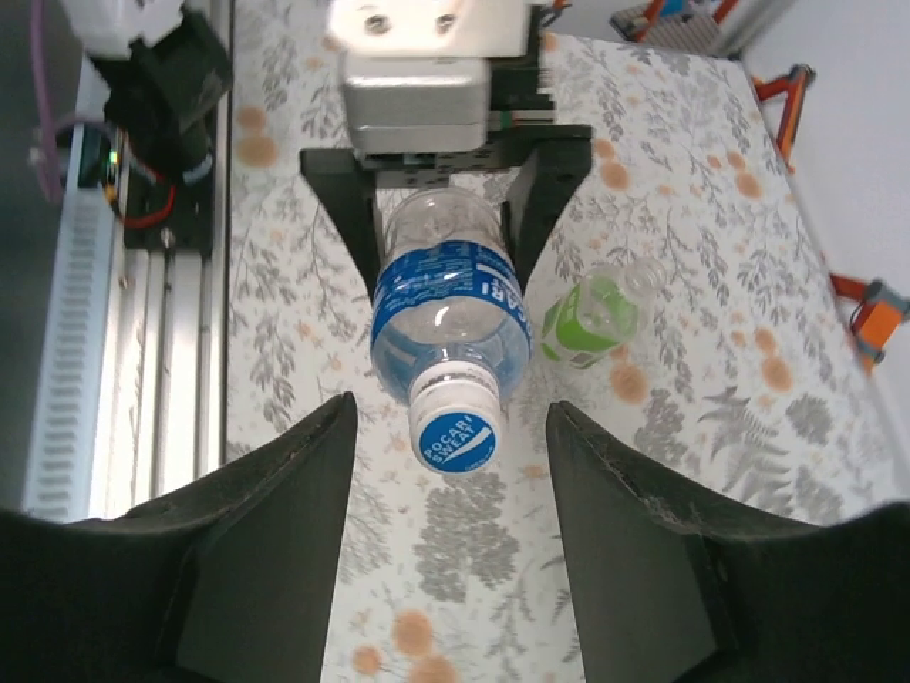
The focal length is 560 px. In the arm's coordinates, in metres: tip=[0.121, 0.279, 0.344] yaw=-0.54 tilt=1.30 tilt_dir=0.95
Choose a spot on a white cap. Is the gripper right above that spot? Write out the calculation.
White cap: pixel (457, 411)
Spot straight below the gripper: (427, 435)
Gap right in the picture ≈ 0.008 m
Gap up in the picture ≈ 0.007 m
Picture right, in the arm's axes = (cos(yaw), sin(yaw)) = (cos(-0.54), sin(-0.54)) = (0.858, -0.514)
Picture up, in the arm's axes = (-sin(yaw), cos(yaw)) = (0.514, 0.858)
Move = gap right × picture right + gap up × picture up = 0.008 × (0.858, -0.514) + 0.007 × (0.514, 0.858) = (0.010, 0.002) m
New position = tip + move = (0.121, 0.279) + (0.010, 0.002) = (0.131, 0.281) m
Length of the move = √(0.010² + 0.002²) = 0.010 m
Lined up (within 0.02 m)? 0.010 < 0.02, so yes
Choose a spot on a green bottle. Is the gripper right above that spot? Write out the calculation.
Green bottle: pixel (607, 306)
Spot straight below the gripper: (427, 435)
Gap right in the picture ≈ 0.185 m
Gap up in the picture ≈ 0.164 m
Picture right, in the arm's axes = (cos(yaw), sin(yaw)) = (cos(-0.54), sin(-0.54)) = (0.858, -0.514)
Picture up, in the arm's axes = (-sin(yaw), cos(yaw)) = (0.514, 0.858)
Move = gap right × picture right + gap up × picture up = 0.185 × (0.858, -0.514) + 0.164 × (0.514, 0.858) = (0.243, 0.046) m
New position = tip + move = (0.121, 0.279) + (0.243, 0.046) = (0.364, 0.325) m
Length of the move = √(0.243² + 0.046²) = 0.247 m
Lined up (within 0.02 m)? 0.247 ≥ 0.02, so no
